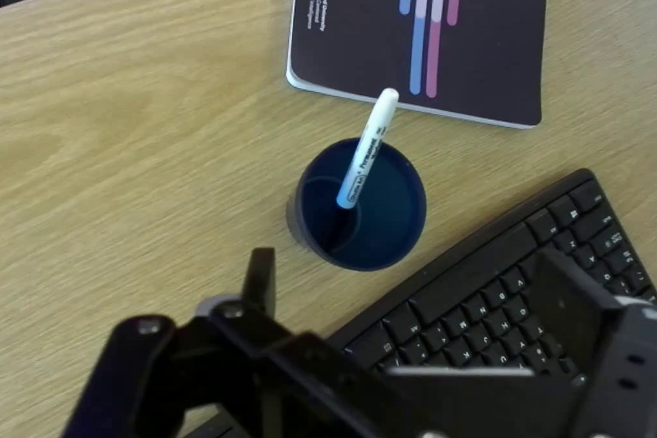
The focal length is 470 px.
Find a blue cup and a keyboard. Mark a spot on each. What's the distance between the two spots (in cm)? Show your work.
Blue cup: pixel (406, 218), depth ≈ 27.3 cm
Keyboard: pixel (483, 314), depth ≈ 34.4 cm
Offset across the image ≈ 10.0 cm
Depth offset = 34.4 - 27.3 = 7.1 cm
Distance = √(offset across the image² + depth offset²) = √(10.0² + 7.1²) = 12.3 cm
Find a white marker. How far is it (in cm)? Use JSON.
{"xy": [369, 148], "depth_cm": 25.2}
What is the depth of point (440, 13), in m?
0.37
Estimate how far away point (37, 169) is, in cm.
30.0
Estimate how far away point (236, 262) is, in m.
0.33
